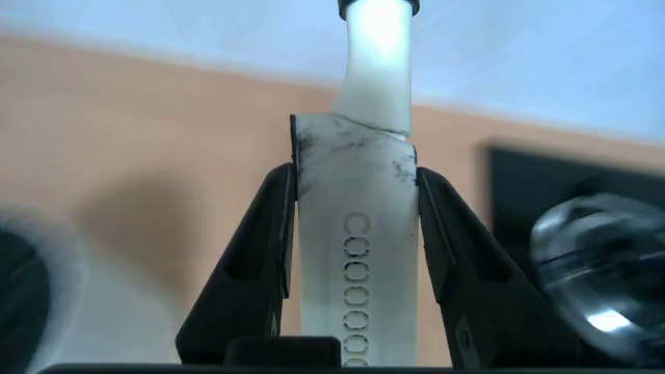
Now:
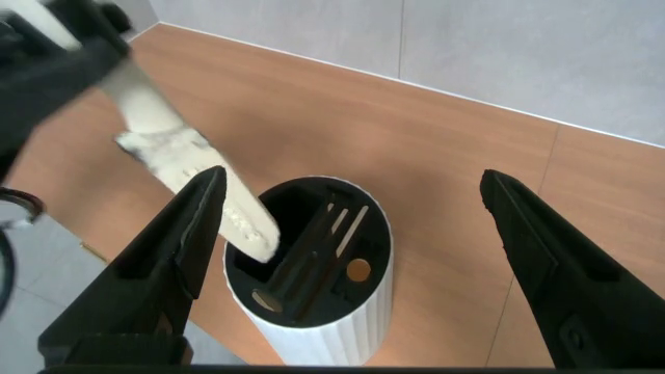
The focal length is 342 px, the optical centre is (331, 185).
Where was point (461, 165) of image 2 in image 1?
[277, 147]
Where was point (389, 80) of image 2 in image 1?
[196, 56]
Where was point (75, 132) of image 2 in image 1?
out of view
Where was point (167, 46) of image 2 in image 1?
out of view
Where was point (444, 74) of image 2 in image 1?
[251, 45]
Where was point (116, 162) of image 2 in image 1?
out of view
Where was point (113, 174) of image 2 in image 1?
out of view
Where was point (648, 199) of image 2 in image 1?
[451, 157]
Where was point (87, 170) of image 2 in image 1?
out of view
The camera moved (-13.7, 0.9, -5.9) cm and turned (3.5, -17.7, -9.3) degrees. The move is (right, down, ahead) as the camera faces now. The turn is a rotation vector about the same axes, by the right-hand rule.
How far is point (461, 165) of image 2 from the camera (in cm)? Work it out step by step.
Same point in image 1: (277, 147)
Lens distortion: small
With the camera's turn undone = (277, 147) rotated by (-3.5, 17.7, 9.3) degrees = (388, 168)
Disparity in x = 388 - 461 = -73 px
Pixels from centre = 388 - 331 = 57 px
Depth = (focal length · move right - pixels from centre · move ahead) / disparity = (342 · (-13.7) - 57 · (-5.9)) / (-73) = (-4685.4 - (-336.3)) / (-73) = -4349.1 / (-73) = 59.6 cm
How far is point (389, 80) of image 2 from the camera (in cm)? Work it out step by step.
Same point in image 1: (196, 56)
Lens distortion: small
With the camera's turn undone = (196, 56) rotated by (-3.5, 17.7, 9.3) degrees = (328, 76)
Disparity in x = 328 - 389 = -61 px
Pixels from centre = 328 - 331 = -3 px
Depth = (focal length · move right - pixels from centre · move ahead) / disparity = (342 · (-13.7) - (-3) · (-5.9)) / (-61) = (-4685.4 - 17.7) / (-61) = -4703.1 / (-61) = 77.1 cm
